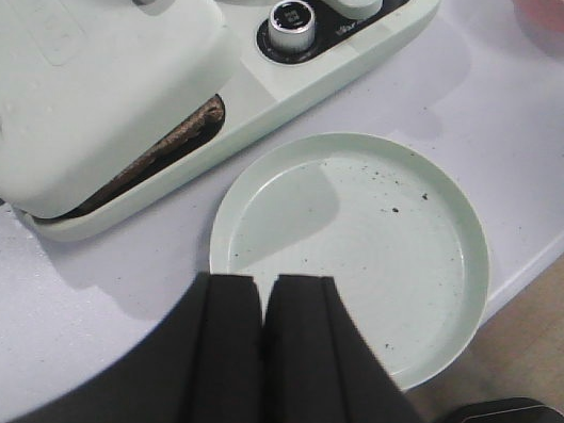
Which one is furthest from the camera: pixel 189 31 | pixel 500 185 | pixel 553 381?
pixel 553 381

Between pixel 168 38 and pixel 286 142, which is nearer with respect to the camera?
pixel 168 38

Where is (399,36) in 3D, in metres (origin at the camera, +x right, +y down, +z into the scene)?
(0.087, -0.130, 0.390)

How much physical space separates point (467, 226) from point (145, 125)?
226 millimetres

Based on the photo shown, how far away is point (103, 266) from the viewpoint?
37.3 centimetres

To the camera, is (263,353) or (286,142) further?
(286,142)

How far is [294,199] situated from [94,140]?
155 millimetres

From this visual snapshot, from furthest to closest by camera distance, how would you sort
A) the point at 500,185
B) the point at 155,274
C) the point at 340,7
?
the point at 500,185
the point at 155,274
the point at 340,7

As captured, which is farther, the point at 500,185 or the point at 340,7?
the point at 500,185

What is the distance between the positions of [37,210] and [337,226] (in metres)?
0.197

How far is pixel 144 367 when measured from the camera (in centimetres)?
7.7

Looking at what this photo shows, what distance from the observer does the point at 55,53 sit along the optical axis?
0.299 m

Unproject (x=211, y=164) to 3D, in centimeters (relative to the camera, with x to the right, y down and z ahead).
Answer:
(-5.0, -3.3, 37.1)

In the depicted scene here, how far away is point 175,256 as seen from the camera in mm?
375

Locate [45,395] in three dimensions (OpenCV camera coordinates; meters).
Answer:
(-0.151, 0.117, 0.337)

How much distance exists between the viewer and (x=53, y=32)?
0.304 meters

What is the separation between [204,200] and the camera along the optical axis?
0.393 metres

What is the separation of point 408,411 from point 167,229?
325 mm

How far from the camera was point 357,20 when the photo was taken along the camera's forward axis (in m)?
0.387

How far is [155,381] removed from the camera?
0.243ft

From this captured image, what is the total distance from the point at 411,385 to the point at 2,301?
0.276m

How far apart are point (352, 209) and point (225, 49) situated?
6.02 inches

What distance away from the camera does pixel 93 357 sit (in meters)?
0.347
